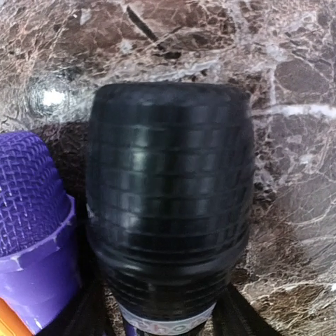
Operator: Compute the x-y correction (gripper frame, no approach) needed to point the gripper at the black microphone @ x=167, y=203. Answer in a sentence.
Robot: You point straight at the black microphone @ x=167, y=203 after moving 2 mm right and 60 mm up.
Operator: In the gripper frame, how far must I translate up or down so I'm aligned with the purple microphone @ x=6, y=203? Answer in a sentence.
Robot: In gripper coordinates, the vertical delta from the gripper's pointing axis to the purple microphone @ x=6, y=203 is 55 mm up.
Operator: Is the target, the purple microphone @ x=6, y=203, left or right of where the fingers are? Answer in a sentence.
Robot: The lateral correction needed for the purple microphone @ x=6, y=203 is to the left.
Operator: Give me the range from the camera to the black microphone @ x=167, y=203. Answer in a sentence.
Robot: The camera is separated from the black microphone @ x=167, y=203 by 48 mm.
